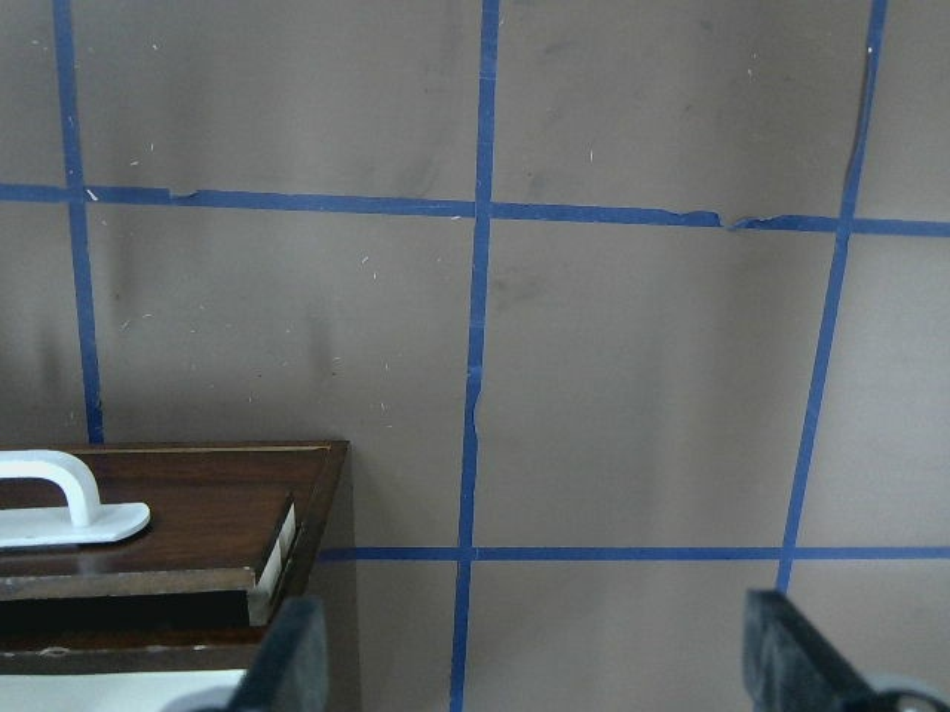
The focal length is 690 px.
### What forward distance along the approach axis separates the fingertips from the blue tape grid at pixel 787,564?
13.4in

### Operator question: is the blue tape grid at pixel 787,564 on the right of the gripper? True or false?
true

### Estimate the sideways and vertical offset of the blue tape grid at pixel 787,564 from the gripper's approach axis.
right by 8.4in, down by 5.1in

